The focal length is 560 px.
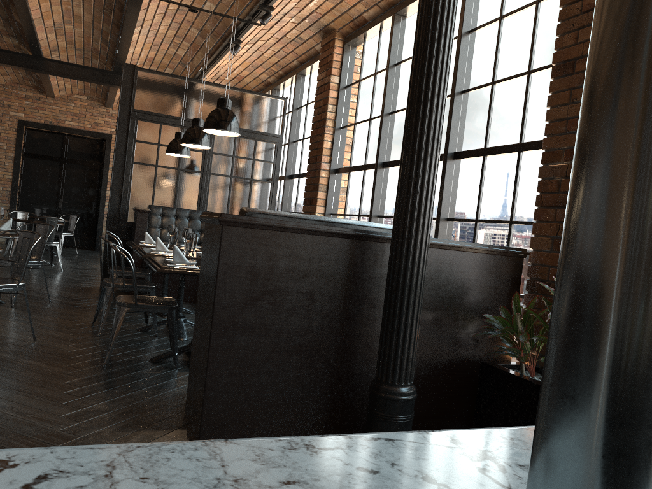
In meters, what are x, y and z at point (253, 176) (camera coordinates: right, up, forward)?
(-1.09, 1.02, 8.51)

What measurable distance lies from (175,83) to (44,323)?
4.14m

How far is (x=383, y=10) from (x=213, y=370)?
15.3 feet

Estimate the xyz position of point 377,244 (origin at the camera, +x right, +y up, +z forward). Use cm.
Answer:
(28, 0, 314)

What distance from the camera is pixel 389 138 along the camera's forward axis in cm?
584

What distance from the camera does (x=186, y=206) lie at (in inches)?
321

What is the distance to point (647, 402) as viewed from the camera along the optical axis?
0.82ft

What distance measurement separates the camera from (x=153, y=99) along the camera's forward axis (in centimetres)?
787

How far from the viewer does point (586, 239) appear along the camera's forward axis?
0.88 ft

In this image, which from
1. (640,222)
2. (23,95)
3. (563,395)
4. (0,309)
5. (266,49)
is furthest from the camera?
(23,95)

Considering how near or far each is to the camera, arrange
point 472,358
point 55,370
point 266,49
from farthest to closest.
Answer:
point 266,49 → point 55,370 → point 472,358

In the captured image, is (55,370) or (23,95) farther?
(23,95)

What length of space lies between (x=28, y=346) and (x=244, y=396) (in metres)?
2.32

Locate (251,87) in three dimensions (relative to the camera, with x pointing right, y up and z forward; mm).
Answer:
(-1367, 2891, 10402)

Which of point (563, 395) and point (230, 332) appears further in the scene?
point (230, 332)

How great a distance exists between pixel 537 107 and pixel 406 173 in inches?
63.0

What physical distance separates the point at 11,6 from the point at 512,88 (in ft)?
21.3

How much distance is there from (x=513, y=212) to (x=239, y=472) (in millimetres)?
3822

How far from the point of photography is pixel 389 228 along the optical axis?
133 inches

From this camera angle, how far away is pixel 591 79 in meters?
0.28

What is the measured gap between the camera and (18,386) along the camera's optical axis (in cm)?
335

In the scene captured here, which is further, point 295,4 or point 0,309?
point 295,4

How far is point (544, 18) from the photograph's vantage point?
395cm
